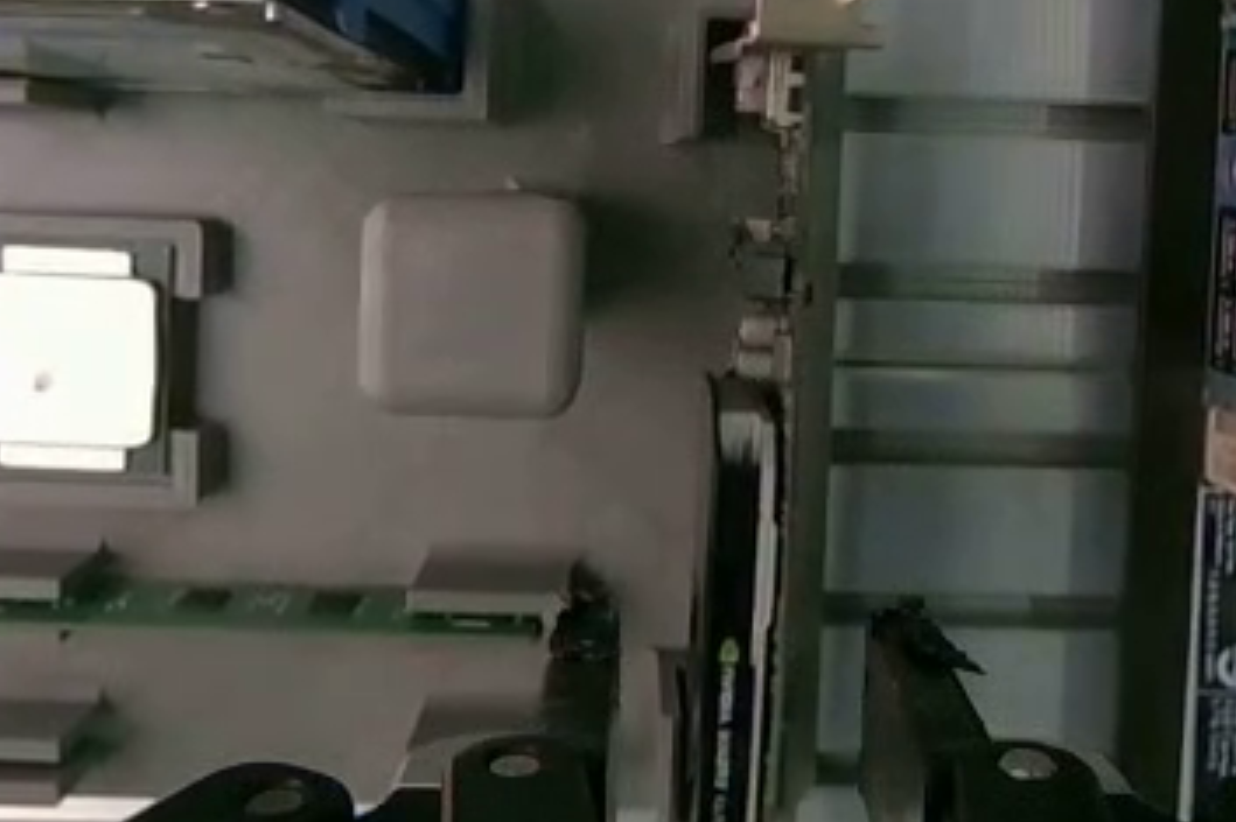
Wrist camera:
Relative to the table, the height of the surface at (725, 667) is 8.0cm.
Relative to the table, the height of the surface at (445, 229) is 14.6cm.
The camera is 32.7cm above the table.
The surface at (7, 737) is 2.9cm above the table.
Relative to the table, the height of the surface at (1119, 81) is 0.0cm.
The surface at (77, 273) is 2.1cm above the table.
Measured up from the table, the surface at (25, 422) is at 2.3cm.
